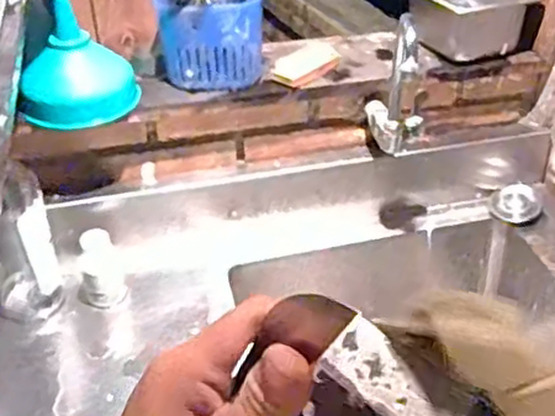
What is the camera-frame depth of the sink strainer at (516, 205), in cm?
117.1
